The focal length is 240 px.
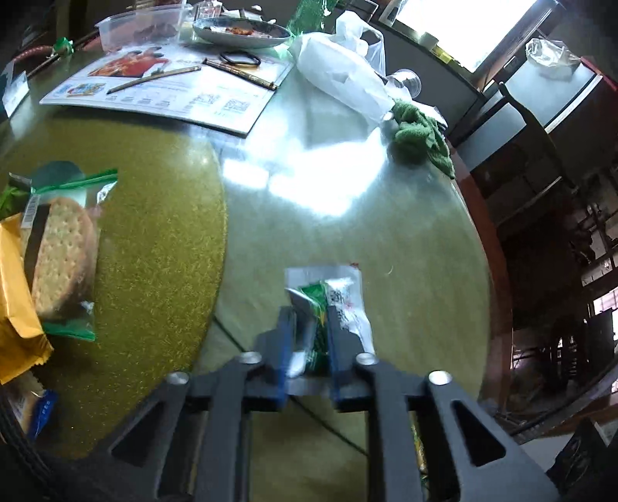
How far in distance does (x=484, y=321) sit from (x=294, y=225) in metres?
0.26

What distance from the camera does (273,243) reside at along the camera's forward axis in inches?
6.47

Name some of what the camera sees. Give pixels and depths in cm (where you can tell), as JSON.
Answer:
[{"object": "white plastic bag", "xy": [343, 77], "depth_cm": 20.9}, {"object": "yellow snack bag", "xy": [15, 297]}, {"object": "yellow turntable", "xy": [154, 251], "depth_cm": 12.3}, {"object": "biscuit pack", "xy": [58, 254]}, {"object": "silver-and-green snack packet", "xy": [340, 299], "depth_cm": 12.2}, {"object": "green cloth", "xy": [417, 131], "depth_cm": 25.3}]

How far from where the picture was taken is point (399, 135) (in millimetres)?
265

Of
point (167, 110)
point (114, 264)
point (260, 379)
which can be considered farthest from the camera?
point (167, 110)

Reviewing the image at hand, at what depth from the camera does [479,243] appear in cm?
28.1

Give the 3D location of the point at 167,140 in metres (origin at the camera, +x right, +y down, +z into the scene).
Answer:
(-0.112, -0.093, 0.153)

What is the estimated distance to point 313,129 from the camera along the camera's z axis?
0.732 ft

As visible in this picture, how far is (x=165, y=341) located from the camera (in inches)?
4.29

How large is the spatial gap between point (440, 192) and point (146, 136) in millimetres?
345

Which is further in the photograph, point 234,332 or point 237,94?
point 237,94

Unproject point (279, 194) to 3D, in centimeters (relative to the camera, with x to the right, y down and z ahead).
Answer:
(-2.1, -4.6, 17.7)

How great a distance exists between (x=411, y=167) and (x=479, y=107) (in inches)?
55.23

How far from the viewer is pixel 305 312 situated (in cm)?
11.3

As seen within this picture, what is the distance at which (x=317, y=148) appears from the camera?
21.4cm

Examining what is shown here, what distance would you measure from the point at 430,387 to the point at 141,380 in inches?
5.43

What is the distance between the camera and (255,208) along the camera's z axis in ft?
0.54

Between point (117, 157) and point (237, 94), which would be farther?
point (237, 94)
